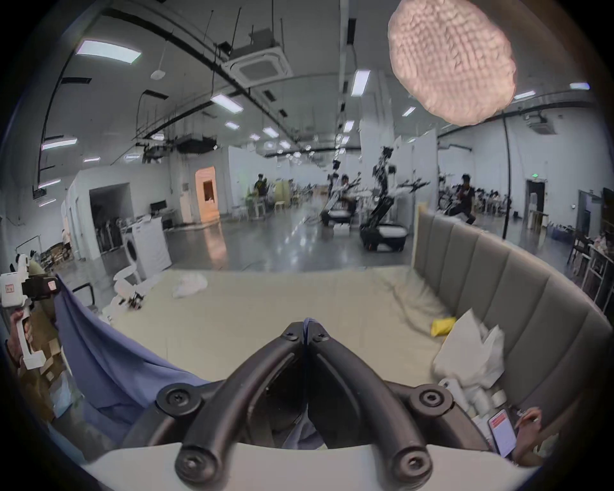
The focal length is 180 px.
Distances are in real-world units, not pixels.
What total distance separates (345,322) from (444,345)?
1.402 ft

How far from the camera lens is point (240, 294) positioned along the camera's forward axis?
104.7 centimetres

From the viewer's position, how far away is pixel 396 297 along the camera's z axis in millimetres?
870

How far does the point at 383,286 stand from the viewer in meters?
1.004

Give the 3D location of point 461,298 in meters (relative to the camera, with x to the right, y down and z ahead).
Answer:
(0.594, 0.203, 0.514)

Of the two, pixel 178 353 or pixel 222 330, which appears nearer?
pixel 178 353

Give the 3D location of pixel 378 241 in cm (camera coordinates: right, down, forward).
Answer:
(108.8, -6.1, 262.8)

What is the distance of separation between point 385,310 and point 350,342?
27.0 cm

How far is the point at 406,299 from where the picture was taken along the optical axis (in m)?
0.833

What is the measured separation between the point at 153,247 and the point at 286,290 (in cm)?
255.3

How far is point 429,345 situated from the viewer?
1.723 ft

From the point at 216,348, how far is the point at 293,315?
1.290 feet

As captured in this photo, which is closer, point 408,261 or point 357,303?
point 357,303

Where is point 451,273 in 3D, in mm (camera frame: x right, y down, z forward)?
(598, 116, 594)

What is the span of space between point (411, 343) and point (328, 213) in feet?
12.416

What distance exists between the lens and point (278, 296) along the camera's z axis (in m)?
1.014

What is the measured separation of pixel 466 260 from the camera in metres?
0.504

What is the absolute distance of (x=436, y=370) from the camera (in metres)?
0.375

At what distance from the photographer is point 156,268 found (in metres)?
2.256

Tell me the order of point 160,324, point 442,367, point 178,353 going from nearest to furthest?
point 442,367 → point 178,353 → point 160,324

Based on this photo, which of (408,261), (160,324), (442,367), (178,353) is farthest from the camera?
(408,261)

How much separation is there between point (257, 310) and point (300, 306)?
0.226 m
